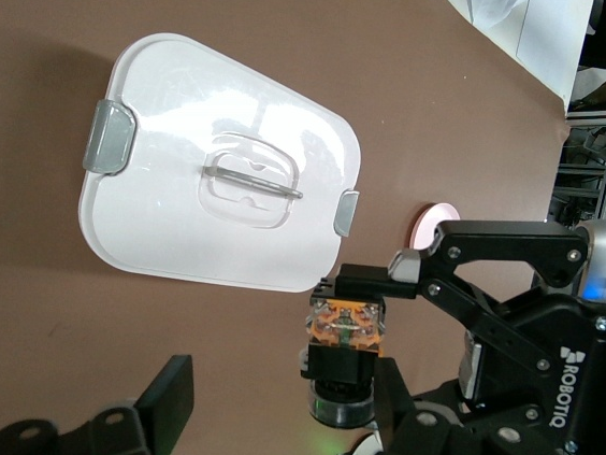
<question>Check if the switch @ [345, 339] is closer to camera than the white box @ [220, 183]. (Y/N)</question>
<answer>Y</answer>
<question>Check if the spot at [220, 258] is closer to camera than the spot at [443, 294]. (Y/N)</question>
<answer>N</answer>
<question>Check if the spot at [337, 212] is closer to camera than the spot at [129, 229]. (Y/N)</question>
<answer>N</answer>
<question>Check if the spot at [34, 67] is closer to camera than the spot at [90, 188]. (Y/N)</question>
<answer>N</answer>
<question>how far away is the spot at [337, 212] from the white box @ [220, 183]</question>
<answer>176 mm</answer>
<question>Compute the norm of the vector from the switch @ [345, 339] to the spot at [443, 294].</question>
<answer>65 mm</answer>
